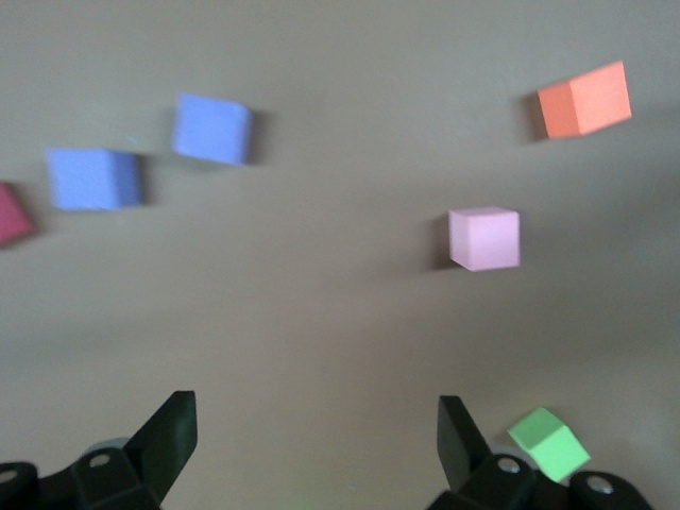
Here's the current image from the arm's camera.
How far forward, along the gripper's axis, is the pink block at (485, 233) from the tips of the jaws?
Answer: 11.9 inches
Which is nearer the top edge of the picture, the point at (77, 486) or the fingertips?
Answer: The fingertips
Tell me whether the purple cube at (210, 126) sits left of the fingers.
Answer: Yes
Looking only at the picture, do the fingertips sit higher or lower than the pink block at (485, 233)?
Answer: Lower
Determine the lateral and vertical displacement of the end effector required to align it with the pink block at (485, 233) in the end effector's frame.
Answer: Right 6.6 inches, up 2.6 inches
